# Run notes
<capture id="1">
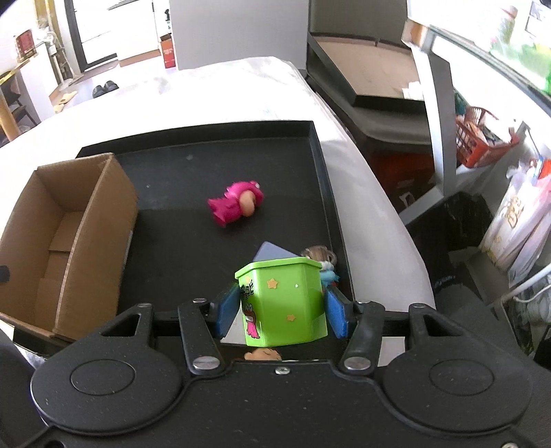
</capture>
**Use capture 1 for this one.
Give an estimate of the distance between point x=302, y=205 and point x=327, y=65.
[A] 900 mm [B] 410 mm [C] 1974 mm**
[B]

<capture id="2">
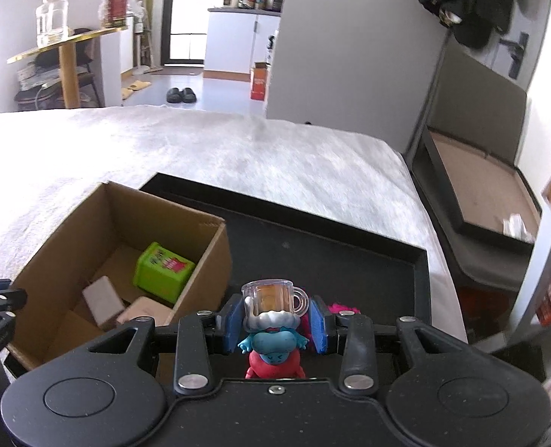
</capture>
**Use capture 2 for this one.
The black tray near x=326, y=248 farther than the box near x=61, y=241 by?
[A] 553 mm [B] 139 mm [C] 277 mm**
[B]

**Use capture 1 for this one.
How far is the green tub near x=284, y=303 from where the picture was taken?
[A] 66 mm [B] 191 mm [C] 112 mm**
[C]

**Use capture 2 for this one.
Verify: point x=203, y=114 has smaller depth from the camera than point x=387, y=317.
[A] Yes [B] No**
[B]

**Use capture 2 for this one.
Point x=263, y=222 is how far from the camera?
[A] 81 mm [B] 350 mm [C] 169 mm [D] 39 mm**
[B]

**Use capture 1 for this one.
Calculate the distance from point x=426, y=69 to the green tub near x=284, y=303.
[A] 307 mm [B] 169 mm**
[A]

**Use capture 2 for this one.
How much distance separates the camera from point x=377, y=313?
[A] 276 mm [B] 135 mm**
[A]

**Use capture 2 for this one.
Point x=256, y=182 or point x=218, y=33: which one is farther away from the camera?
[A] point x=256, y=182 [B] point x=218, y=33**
[B]

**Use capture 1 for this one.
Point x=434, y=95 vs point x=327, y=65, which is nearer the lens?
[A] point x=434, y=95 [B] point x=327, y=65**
[A]

